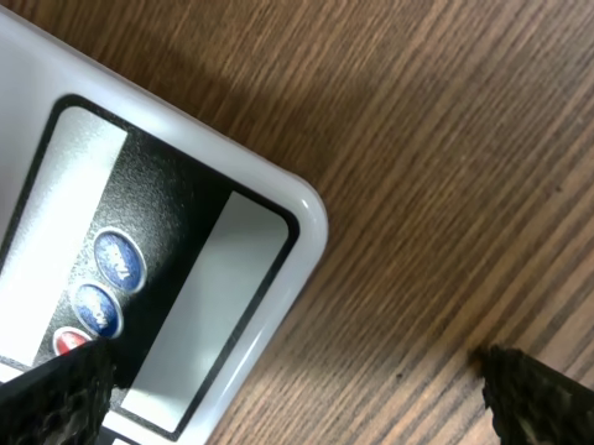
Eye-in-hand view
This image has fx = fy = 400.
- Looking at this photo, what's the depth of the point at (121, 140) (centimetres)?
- 8.2 cm.
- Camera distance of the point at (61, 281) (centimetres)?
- 9.1 cm.
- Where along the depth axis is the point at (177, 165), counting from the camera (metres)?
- 0.082 m.
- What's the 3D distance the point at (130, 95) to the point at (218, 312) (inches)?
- 1.9 in.
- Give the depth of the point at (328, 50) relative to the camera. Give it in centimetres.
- 9.2 cm.
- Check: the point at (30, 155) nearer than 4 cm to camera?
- No.
